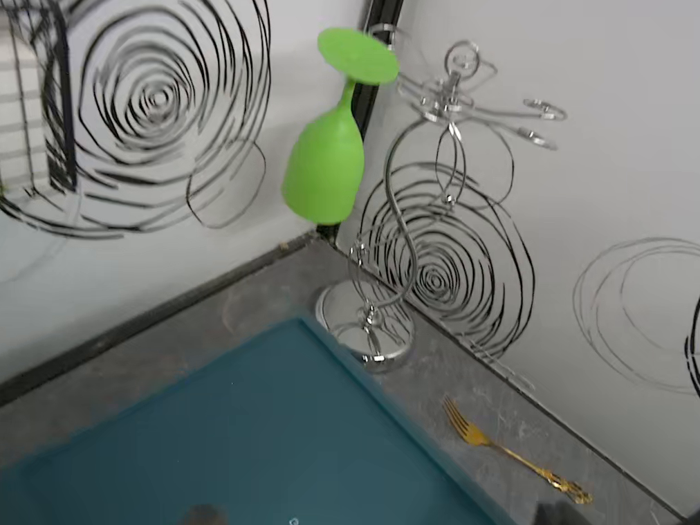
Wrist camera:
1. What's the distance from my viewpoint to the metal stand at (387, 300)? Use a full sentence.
Relative to the camera, the metal stand at (387, 300) sits at a depth of 64.6 cm.
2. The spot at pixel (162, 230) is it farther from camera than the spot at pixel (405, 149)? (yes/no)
no
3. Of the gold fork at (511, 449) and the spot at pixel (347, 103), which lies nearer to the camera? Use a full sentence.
For the gold fork at (511, 449) versus the spot at pixel (347, 103), closer to the camera is the spot at pixel (347, 103).
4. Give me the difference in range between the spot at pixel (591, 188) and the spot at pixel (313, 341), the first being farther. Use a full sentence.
The extra depth of the spot at pixel (591, 188) over the spot at pixel (313, 341) is 23.9 cm.
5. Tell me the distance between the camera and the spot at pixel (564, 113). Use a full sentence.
Relative to the camera, the spot at pixel (564, 113) sits at a depth of 53.9 cm.
